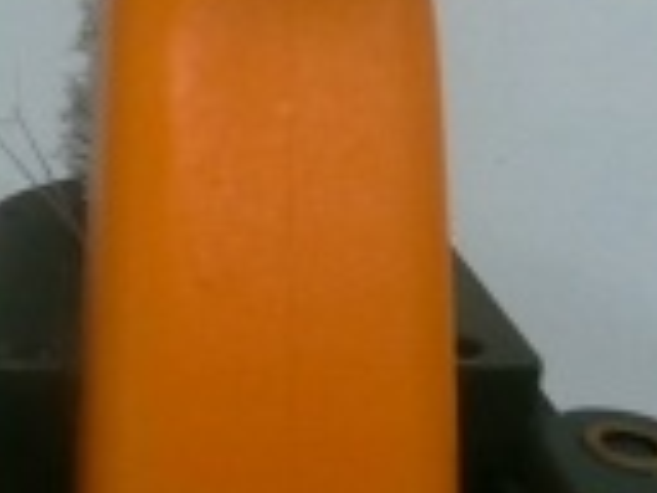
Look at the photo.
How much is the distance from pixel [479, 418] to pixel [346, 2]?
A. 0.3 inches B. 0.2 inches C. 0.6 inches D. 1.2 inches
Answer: D
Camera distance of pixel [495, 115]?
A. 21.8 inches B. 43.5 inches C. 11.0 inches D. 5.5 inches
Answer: C
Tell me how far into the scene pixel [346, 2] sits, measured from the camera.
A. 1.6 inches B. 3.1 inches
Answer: B
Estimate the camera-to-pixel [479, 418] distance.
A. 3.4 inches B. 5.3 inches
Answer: A
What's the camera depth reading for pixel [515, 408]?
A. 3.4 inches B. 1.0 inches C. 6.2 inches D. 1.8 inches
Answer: A
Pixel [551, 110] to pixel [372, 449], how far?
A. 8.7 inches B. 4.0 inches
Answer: A
